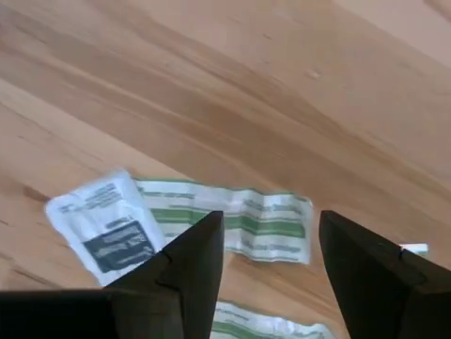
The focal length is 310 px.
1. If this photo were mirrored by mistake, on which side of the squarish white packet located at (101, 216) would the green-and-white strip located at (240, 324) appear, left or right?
left
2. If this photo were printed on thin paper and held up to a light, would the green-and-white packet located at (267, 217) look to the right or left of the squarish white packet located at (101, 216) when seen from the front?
right
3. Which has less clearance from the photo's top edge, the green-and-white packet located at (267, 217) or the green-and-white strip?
the green-and-white packet
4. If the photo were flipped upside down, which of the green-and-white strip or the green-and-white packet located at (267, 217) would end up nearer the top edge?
the green-and-white strip
